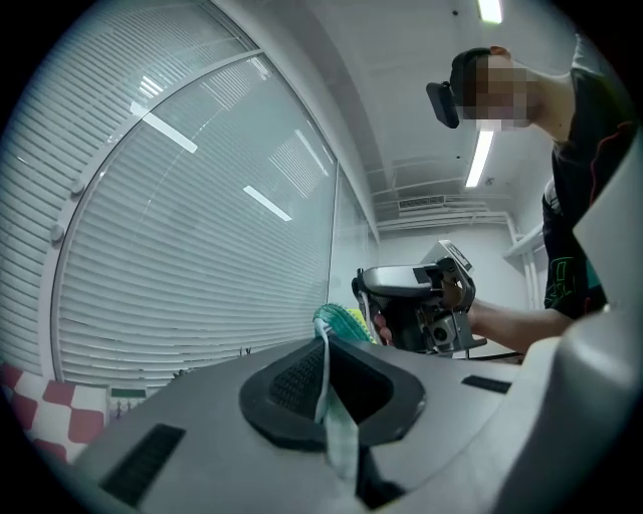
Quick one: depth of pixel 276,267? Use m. 0.61 m.
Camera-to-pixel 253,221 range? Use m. 0.53 m.
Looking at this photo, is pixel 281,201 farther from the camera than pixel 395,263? No.
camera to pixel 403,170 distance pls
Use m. 2.30 m.
